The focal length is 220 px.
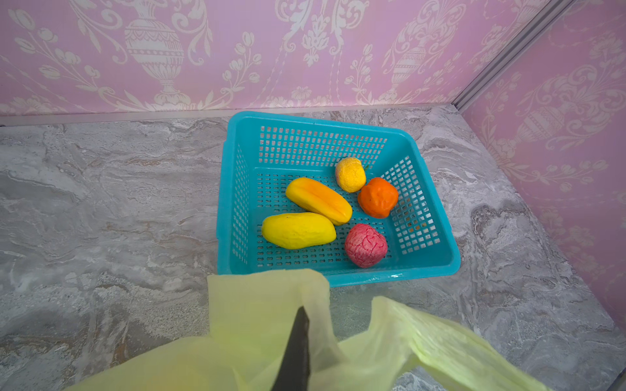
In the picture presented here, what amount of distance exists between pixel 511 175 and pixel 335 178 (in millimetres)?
612

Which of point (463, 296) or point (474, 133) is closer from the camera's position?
point (463, 296)

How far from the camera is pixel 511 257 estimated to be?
19.93 inches

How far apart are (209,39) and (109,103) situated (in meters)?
0.229

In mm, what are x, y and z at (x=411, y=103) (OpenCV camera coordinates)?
(312, -255, 682)

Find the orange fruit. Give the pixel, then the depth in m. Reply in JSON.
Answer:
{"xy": [377, 197], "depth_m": 0.404}

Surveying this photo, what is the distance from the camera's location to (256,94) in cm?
50.2

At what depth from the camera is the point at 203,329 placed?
302 mm

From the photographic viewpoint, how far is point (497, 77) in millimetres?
674

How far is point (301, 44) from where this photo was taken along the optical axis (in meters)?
0.438

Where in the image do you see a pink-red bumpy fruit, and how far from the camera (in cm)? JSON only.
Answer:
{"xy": [366, 244], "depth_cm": 35.6}

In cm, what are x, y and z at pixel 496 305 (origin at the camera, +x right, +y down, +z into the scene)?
(37.3, 21.4, 44.0)

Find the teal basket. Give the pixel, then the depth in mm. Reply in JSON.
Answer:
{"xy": [423, 270], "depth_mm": 310}

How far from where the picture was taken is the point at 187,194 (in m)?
0.382

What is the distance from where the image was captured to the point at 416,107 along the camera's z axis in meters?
0.687

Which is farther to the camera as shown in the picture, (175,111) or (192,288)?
(175,111)

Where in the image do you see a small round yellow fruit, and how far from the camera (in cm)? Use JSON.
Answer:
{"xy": [350, 174], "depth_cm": 42.0}

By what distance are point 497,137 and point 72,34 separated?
3.369 feet

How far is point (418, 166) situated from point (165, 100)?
516 mm

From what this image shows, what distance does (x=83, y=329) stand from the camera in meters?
0.273

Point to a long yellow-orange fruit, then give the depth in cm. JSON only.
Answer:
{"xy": [318, 199], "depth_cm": 38.8}

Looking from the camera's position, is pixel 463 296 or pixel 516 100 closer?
pixel 463 296
